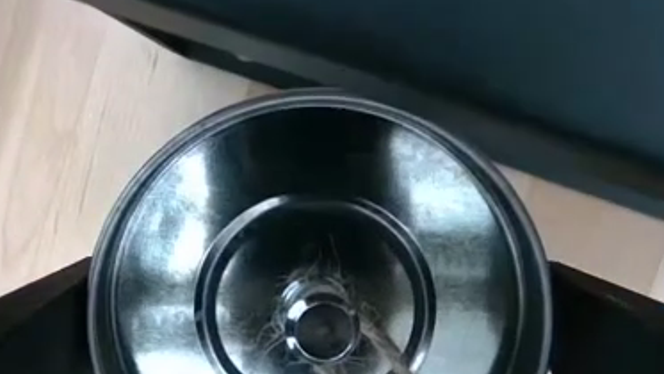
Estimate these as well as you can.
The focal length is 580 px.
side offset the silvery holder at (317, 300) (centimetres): left by 0.2
